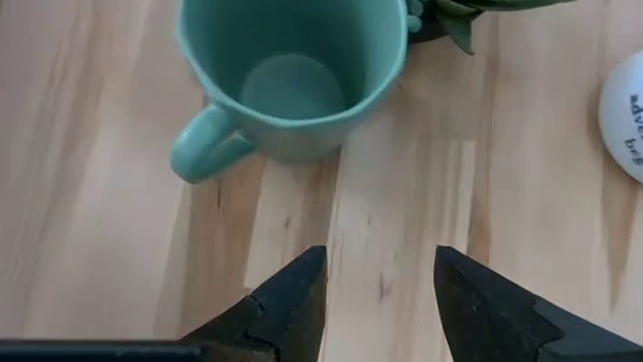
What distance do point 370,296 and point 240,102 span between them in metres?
0.139

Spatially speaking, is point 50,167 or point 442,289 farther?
point 50,167

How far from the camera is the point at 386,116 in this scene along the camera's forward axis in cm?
25.4

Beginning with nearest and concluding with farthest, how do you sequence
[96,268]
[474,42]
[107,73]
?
[96,268] < [107,73] < [474,42]

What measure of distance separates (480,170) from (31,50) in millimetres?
281

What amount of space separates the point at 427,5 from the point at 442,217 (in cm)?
12.3

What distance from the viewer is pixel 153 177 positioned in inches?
9.29

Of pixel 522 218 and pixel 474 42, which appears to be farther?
pixel 474 42

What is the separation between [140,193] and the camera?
0.767 feet

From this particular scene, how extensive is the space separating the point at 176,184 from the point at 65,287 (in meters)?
0.079

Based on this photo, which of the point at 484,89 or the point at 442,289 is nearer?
the point at 442,289

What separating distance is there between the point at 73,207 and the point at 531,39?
0.313 meters

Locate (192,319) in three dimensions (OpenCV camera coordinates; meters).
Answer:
(-0.072, 0.078, 0.222)

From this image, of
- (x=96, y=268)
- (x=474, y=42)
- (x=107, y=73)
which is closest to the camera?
(x=96, y=268)

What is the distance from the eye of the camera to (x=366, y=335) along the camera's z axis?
22.7cm

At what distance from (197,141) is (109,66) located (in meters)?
0.127

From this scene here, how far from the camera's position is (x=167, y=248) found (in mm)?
229

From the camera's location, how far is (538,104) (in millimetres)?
264

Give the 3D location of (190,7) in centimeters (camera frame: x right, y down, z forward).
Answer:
(-5.0, -6.6, 15.7)

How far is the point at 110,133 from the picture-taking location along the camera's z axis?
9.40 inches

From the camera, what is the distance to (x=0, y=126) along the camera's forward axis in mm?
235

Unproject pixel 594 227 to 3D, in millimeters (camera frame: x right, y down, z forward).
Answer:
(184, 31, 250)

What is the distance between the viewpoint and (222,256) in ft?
0.755
